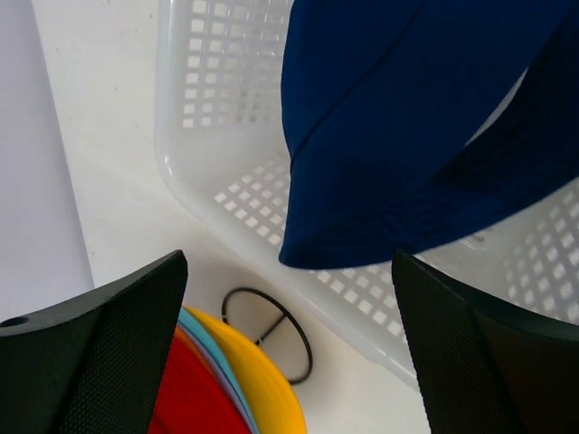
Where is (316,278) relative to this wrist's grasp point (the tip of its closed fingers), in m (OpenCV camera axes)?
(0.019, 0.023, 0.075)

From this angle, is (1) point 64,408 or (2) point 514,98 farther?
(2) point 514,98

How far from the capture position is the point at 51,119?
55.7 cm

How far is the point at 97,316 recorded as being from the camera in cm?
8.4

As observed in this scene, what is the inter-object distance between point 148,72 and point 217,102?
0.218 meters

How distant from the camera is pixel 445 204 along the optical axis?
9.30 inches

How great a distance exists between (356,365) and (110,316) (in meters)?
0.345

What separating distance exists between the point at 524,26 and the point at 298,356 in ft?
1.267

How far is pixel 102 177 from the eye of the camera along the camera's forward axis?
1.841 feet

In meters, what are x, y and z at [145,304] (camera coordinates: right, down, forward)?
(-0.045, 0.028, 0.110)

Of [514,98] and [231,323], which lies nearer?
[514,98]

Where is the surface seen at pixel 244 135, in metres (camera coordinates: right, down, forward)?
(-0.034, -0.063, 0.278)

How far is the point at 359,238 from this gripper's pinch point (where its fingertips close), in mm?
98

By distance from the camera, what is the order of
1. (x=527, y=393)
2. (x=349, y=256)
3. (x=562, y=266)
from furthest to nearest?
(x=349, y=256)
(x=562, y=266)
(x=527, y=393)

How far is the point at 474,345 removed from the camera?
0.084 m

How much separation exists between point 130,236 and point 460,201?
515 mm

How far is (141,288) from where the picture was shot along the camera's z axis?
108mm

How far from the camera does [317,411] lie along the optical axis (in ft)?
1.499

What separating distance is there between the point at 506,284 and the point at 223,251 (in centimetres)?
30.9

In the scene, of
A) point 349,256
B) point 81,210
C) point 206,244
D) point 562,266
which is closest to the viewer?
point 562,266

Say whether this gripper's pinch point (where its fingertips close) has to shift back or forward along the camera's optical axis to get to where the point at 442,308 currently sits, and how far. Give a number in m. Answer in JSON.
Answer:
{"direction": "back", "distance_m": 0.047}

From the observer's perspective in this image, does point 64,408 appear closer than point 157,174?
Yes

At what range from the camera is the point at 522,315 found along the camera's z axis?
82mm

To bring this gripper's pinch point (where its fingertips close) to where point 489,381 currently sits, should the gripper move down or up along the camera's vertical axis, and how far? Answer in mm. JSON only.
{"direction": "down", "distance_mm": 20}

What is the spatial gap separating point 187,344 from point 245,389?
0.065m

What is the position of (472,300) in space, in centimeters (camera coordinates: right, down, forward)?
(4.9, 2.3, 9.2)

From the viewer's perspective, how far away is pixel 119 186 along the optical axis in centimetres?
54.3
